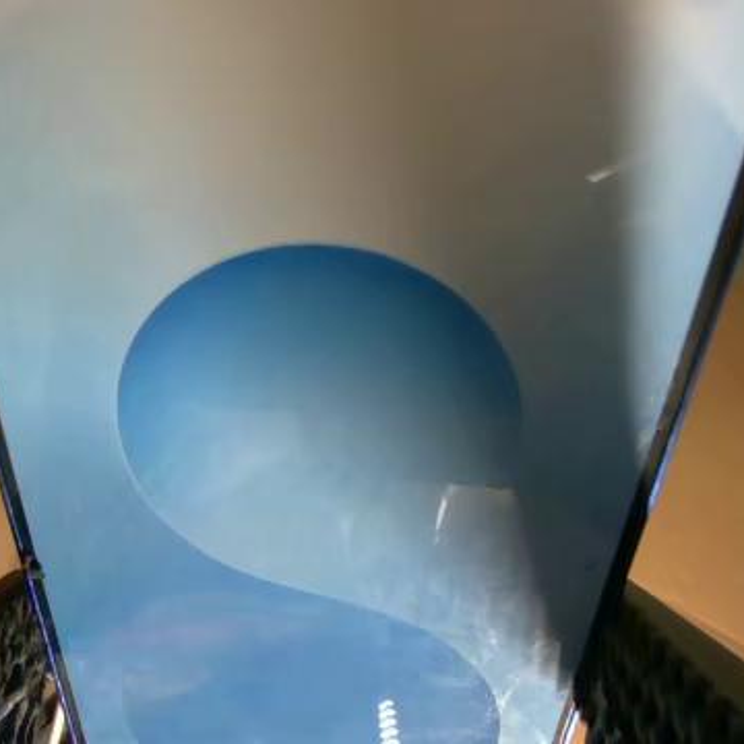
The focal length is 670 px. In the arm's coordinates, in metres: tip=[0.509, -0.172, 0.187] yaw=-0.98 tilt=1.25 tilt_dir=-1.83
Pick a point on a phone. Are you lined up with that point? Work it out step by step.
Phone: pixel (335, 228)
Where the gripper would land if lowered vertically: (318, 610)
Gap right in the image ≈ 0.032 m
Gap up in the image ≈ 0.044 m
Image right, in the arm's axes = (cos(yaw), sin(yaw)) = (cos(-0.98), sin(-0.98)) = (0.557, -0.830)
Image up, in the arm's axes = (-sin(yaw), cos(yaw)) = (0.830, 0.557)
Move = gap right · image right + gap up · image up = 0.032 · (0.557, -0.830) + 0.044 · (0.830, 0.557) = (0.054, -0.002) m
Target = tip + move = (0.509, -0.172) + (0.054, -0.002) = (0.563, -0.174) m
Length of the move = √(0.054² + (-0.002)²) = 0.054 m
Lined up (within 0.02 m)? 0.054 ≥ 0.02, so no
